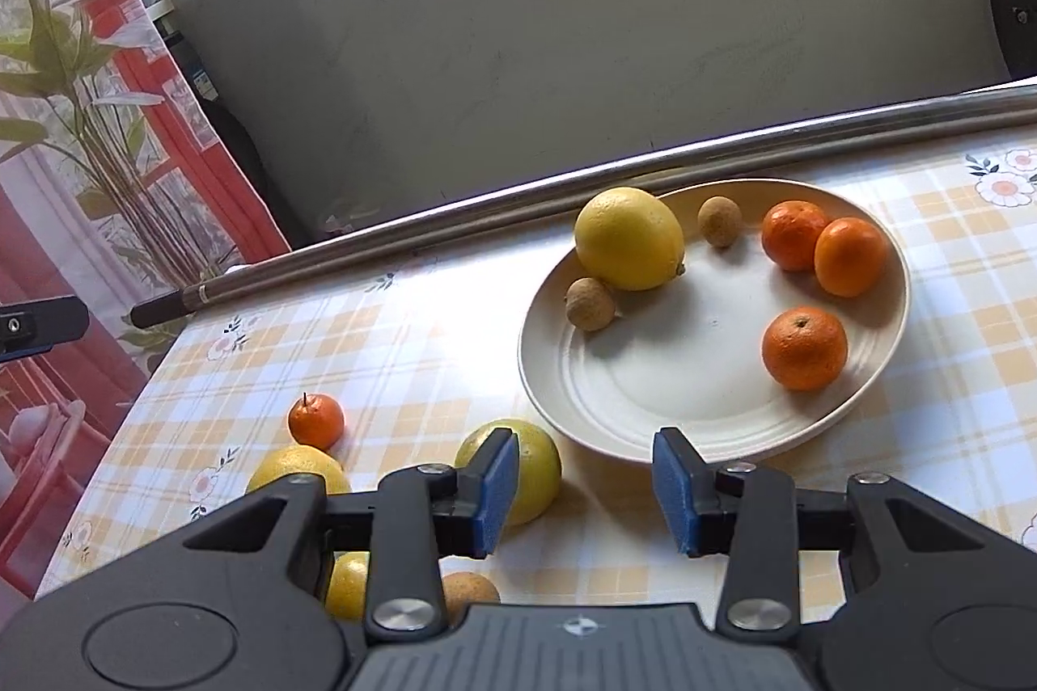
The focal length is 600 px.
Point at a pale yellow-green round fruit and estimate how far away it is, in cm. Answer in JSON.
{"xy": [627, 235], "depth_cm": 31.3}
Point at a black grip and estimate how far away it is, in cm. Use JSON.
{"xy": [164, 308], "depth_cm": 57.6}
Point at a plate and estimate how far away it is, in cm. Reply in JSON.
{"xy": [681, 363], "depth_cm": 29.1}
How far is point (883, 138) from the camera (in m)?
0.36
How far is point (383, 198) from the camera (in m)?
1.65
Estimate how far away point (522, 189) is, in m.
0.44
